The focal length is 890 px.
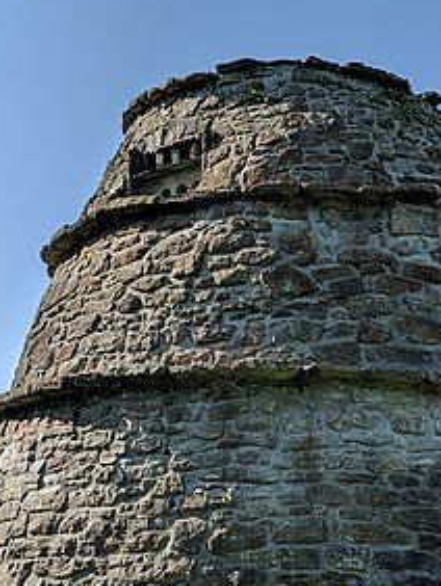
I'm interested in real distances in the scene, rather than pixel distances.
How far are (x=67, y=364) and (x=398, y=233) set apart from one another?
320 centimetres

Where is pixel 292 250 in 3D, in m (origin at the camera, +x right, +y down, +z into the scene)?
(0.63, -0.38, 7.73)

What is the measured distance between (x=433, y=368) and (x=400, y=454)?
776 mm

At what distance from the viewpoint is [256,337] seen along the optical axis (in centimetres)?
726

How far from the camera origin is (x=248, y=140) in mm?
8569

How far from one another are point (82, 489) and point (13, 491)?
0.94 metres

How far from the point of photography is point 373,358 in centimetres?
710

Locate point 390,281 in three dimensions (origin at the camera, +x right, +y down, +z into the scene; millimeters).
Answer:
(1477, -100, 7611)

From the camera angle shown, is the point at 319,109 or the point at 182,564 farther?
the point at 319,109

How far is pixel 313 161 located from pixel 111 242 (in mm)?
2106

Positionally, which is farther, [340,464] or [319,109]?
[319,109]

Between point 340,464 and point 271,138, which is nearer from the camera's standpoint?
point 340,464

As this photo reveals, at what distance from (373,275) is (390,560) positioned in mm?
2415

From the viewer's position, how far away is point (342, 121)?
28.3 feet

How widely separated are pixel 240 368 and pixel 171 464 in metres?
0.91

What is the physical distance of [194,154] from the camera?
29.3ft

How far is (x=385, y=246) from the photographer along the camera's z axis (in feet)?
25.6

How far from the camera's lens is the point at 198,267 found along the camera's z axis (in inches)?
309

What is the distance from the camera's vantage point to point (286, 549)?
650cm

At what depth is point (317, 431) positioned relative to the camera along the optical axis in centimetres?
687

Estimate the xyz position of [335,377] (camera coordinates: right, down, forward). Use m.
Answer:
(0.91, 0.66, 6.96)
